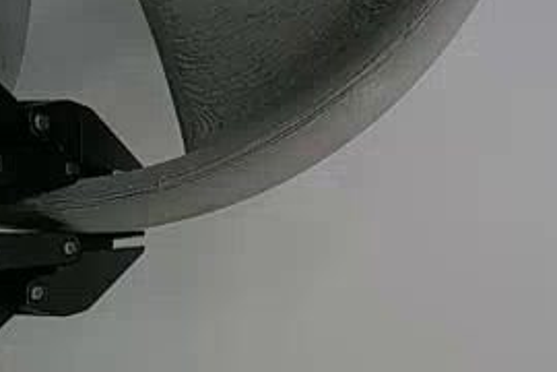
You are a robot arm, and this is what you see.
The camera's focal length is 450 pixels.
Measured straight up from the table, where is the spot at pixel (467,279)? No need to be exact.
0 inches

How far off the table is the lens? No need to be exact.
11 inches

